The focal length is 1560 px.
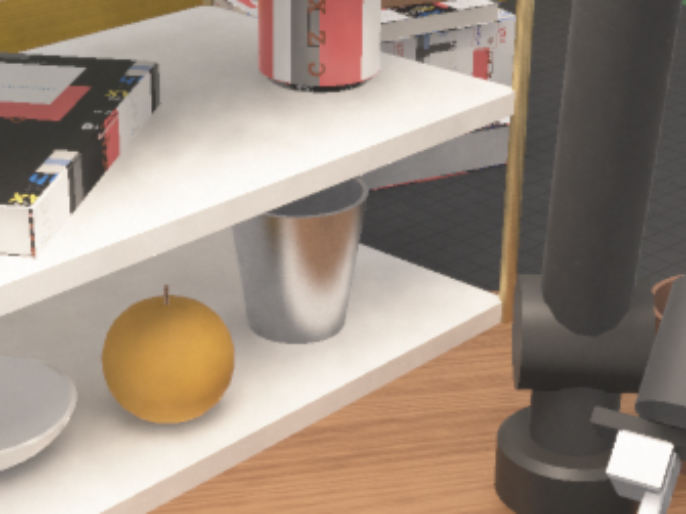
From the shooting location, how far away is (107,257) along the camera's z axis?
2.286ft

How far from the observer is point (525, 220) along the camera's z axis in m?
1.111

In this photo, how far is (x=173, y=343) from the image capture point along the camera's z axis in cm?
78.4

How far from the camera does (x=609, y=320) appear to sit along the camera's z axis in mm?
718

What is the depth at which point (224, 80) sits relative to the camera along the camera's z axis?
35.91 inches

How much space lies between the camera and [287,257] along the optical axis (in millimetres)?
870
